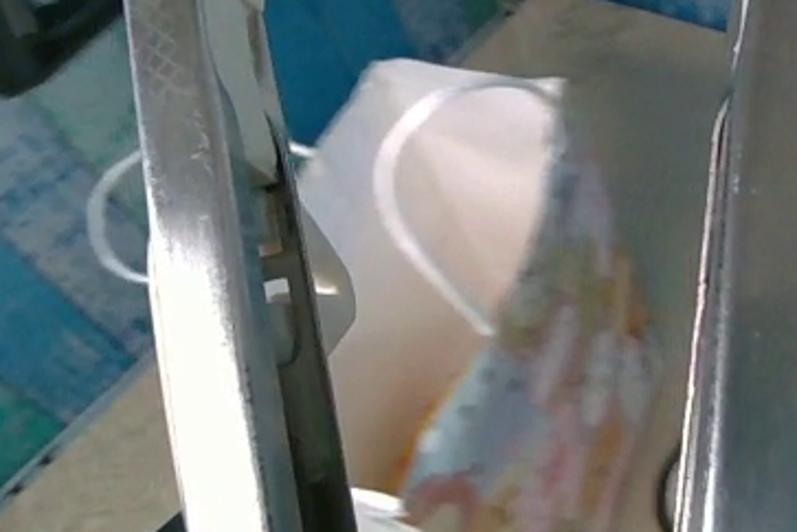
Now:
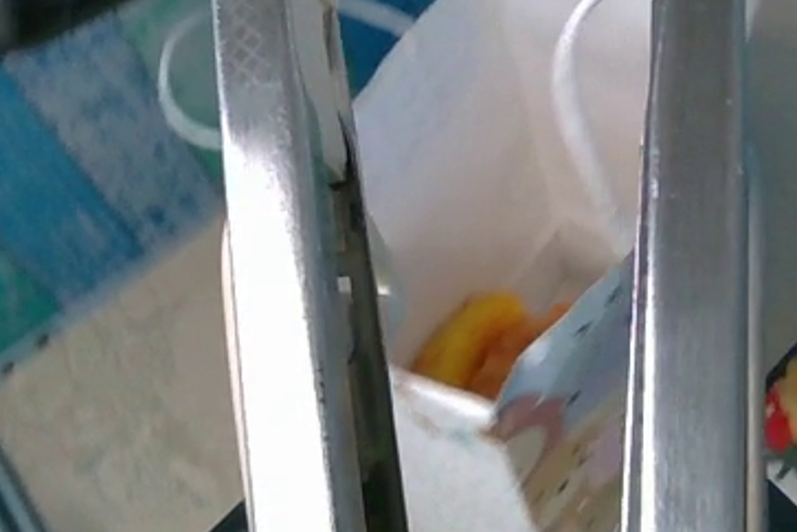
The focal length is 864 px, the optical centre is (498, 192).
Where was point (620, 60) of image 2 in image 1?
[512, 148]
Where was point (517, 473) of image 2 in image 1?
out of view
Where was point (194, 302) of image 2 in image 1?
hidden
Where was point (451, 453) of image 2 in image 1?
out of view
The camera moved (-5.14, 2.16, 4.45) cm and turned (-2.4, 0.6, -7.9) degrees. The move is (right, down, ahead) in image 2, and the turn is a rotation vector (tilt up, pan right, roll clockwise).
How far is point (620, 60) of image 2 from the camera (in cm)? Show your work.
In image 1: (512, 148)
Lens distortion: small
Without the rotation = (512, 148) rotated by (2.4, -0.6, 7.9) degrees = (511, 113)
Disparity in x = 511 - 620 = -109 px
Pixels from centre = 511 - 498 = 13 px
Depth = (focal length * move right - pixels from centre * move ahead) / disparity = (864 * (-5.14) - 13 * 4.45) / (-109) = (-4440.96 - 57.85) / (-109) = -4498.81 / (-109) = 41.3 cm
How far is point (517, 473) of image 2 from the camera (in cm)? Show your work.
In image 1: out of view, so can't triangulate
Estimated depth ≈ 28.4 cm
